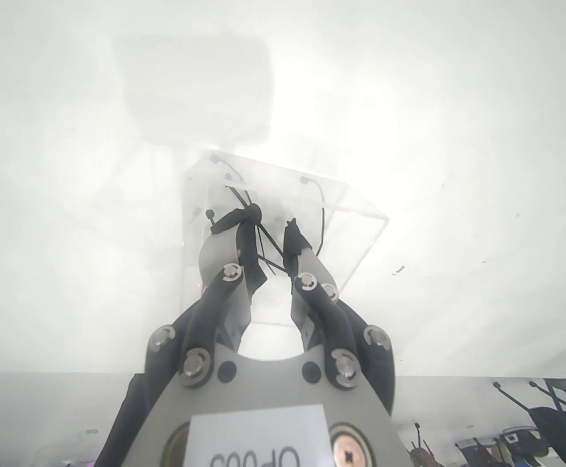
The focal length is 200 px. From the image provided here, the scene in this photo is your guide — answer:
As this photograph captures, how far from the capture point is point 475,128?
114 mm

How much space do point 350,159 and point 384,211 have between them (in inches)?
1.92

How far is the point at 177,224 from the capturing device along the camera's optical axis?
0.134 meters

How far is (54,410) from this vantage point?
6.452 ft

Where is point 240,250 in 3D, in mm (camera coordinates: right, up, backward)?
(-17, -10, -106)

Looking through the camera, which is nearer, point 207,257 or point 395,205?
point 207,257

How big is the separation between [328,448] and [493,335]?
356mm

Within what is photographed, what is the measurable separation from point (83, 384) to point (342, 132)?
9.013 feet

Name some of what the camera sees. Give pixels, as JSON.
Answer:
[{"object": "black zip ties", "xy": [322, 208]}]

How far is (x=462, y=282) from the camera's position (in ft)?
0.626

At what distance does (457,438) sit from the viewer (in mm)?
3448

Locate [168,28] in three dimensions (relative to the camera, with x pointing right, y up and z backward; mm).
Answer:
(-44, 86, -83)

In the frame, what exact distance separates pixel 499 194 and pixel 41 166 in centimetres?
28.9

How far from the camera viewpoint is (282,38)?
0.087 metres

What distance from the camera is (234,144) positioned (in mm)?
109

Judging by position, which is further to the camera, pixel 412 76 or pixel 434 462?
pixel 434 462

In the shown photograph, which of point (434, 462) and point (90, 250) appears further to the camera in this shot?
point (434, 462)

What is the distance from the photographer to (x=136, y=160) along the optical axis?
0.110 meters
